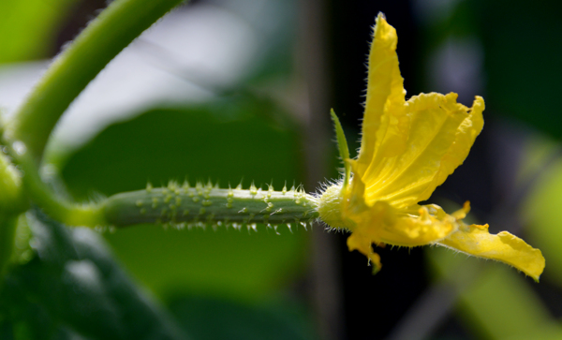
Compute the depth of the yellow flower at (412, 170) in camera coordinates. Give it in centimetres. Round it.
Estimated at 13 cm.

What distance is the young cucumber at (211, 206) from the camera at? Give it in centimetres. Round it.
The young cucumber at (211, 206) sits about 13 cm away.

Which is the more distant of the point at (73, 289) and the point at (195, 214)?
Farther: the point at (73, 289)

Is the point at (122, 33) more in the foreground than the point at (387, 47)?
no

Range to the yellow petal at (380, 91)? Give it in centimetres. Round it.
Roughly 12 cm.

